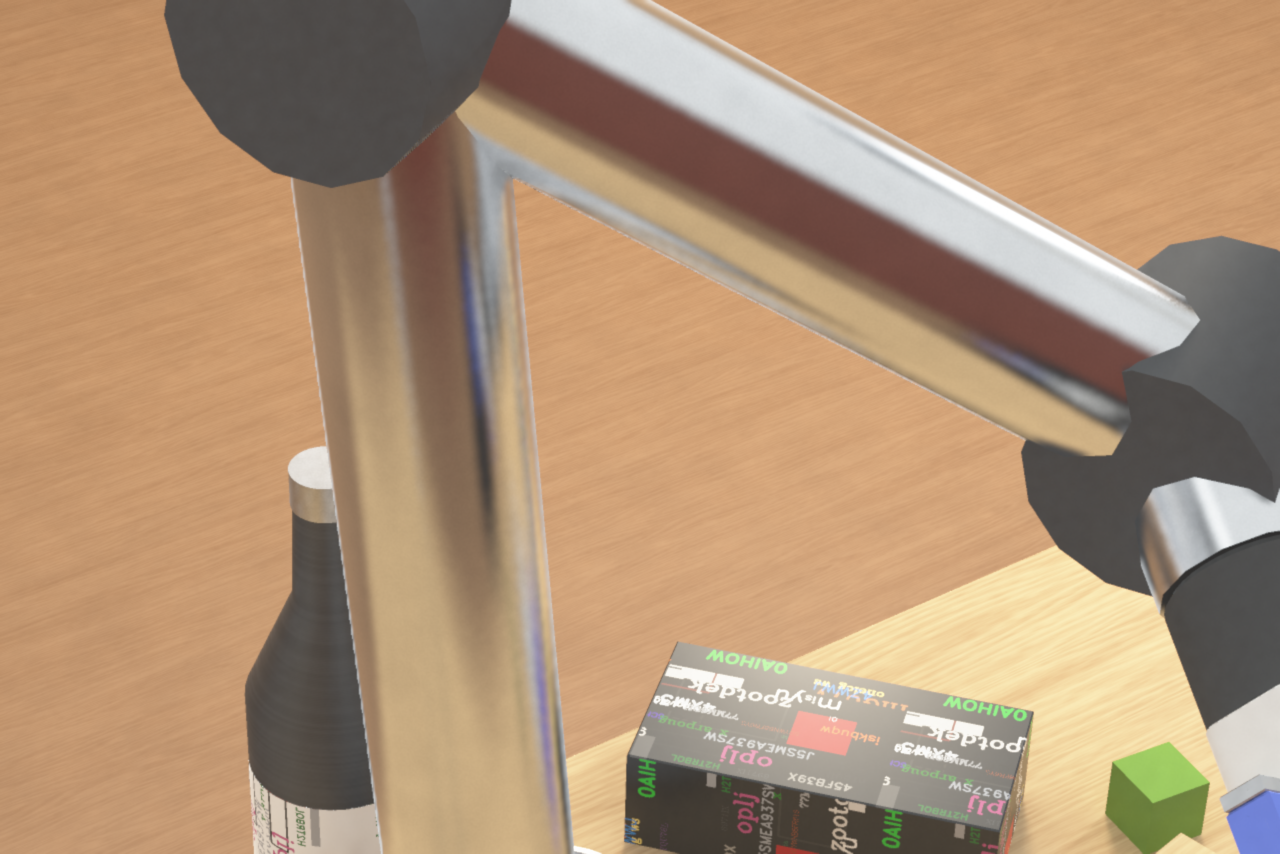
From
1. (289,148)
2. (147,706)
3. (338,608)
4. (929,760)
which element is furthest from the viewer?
(147,706)

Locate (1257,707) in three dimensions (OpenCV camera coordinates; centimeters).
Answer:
(20.8, 9.5, 106.0)

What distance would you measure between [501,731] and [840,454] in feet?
5.822

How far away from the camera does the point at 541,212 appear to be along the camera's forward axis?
10.571 ft

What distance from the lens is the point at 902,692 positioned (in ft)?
5.086

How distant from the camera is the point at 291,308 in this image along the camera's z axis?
120.51 inches

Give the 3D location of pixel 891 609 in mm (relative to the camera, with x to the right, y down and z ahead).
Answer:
(215, 156, 2692)

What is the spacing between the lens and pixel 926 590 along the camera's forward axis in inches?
106.88

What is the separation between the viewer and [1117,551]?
1137 mm

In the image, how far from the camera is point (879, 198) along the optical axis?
1.048 meters

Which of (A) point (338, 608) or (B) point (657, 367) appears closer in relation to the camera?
(A) point (338, 608)

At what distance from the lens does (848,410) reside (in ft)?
9.642

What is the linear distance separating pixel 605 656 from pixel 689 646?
1058mm

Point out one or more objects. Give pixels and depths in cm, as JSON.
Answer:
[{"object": "block", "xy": [1156, 797], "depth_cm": 152.5}, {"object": "box", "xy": [819, 763], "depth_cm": 150.5}]

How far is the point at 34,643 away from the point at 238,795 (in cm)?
26.5

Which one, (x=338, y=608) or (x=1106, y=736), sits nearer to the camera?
(x=338, y=608)

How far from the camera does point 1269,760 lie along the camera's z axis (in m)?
1.053

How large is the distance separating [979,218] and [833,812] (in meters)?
0.490
